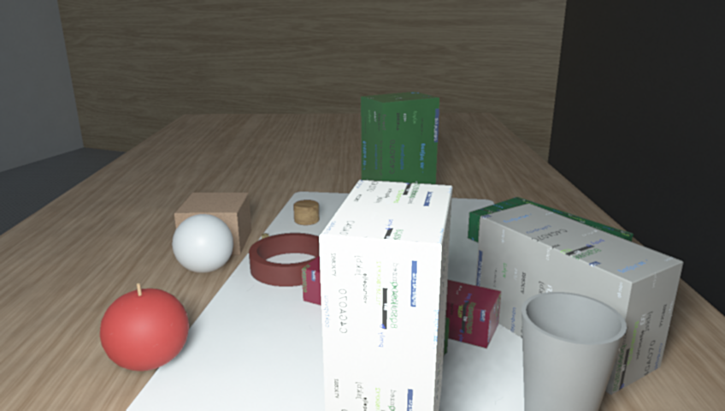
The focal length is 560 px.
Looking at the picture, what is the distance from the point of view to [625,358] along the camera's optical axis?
0.434m

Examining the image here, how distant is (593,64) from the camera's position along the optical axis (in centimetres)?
127.6

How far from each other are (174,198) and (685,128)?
0.836m

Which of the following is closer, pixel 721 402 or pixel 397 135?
pixel 721 402

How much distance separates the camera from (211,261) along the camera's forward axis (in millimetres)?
614

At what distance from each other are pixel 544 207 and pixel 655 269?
30.6 centimetres

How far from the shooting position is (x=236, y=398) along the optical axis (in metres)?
0.438

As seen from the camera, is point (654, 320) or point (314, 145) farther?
point (314, 145)

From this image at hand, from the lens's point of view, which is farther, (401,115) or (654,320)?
(401,115)

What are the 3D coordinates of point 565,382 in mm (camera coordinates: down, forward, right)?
(117, 370, 135)

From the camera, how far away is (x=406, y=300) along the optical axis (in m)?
0.310

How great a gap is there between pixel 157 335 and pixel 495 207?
1.480 ft

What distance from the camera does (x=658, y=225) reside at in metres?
1.002

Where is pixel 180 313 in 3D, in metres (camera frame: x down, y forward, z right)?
(0.090, 0.467, -0.152)

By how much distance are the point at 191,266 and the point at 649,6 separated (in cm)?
93.7

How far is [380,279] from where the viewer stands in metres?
0.309

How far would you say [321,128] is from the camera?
1.349m
